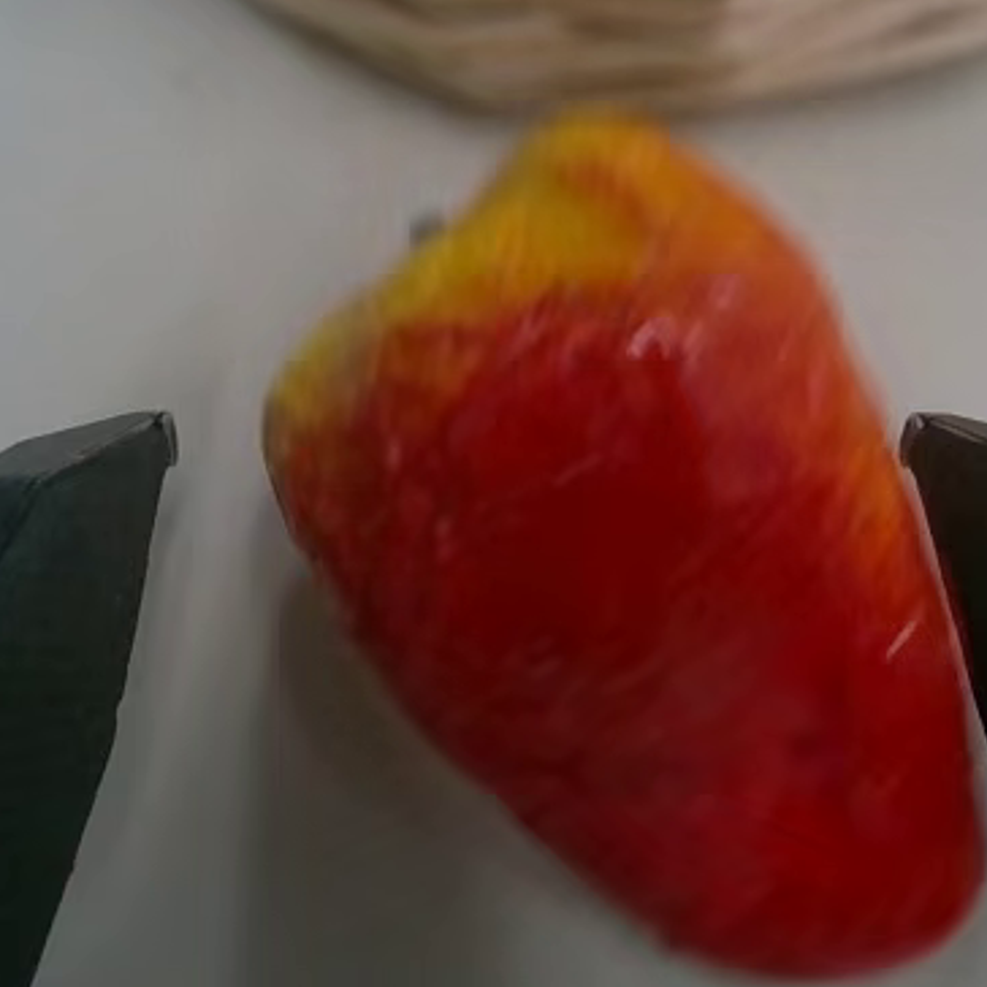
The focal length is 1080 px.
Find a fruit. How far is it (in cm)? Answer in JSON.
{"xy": [660, 597], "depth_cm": 7.3}
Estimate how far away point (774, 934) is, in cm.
8.2
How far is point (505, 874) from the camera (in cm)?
10.2
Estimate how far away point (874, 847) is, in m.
0.082
